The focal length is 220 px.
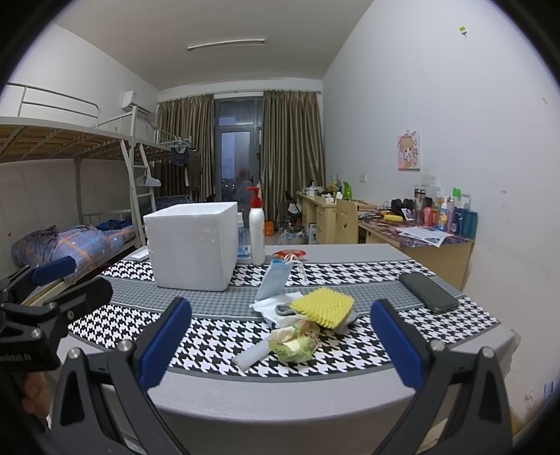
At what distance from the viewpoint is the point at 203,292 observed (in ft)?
1.35

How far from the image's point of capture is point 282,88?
11.351ft

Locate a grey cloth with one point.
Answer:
(284, 310)

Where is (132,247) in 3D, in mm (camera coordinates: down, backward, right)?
(114, -2125, -1774)

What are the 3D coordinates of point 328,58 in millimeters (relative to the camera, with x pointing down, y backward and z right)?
(-3050, -2615, 805)

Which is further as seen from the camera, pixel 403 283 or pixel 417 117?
pixel 417 117

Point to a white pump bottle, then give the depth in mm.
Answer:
[256,228], 526 mm

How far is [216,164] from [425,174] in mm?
3604

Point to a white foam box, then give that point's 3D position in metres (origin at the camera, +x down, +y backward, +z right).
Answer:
[193, 245], at (0.013, -0.387, -0.168)

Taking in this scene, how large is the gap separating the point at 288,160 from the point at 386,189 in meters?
2.41

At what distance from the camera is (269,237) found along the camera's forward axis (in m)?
3.63

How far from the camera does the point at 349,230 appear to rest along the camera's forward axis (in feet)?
4.24

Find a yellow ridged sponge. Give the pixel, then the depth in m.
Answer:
(323,306), 0.286 m

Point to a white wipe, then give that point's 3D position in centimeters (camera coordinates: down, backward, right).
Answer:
(268, 306), at (11.4, -34.5, -2.1)

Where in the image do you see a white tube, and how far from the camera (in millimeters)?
(253, 356), 242 millimeters

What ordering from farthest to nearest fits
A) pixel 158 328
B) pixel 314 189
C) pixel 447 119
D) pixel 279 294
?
pixel 314 189 → pixel 447 119 → pixel 279 294 → pixel 158 328

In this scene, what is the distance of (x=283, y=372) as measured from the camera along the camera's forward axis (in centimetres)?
22.3

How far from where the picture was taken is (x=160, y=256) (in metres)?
0.39

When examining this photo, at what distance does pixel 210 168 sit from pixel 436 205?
3.70m

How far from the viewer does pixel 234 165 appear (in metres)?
3.95

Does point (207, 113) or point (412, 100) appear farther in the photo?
point (207, 113)

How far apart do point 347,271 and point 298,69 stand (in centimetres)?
415.4

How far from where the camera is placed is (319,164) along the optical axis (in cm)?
385.9
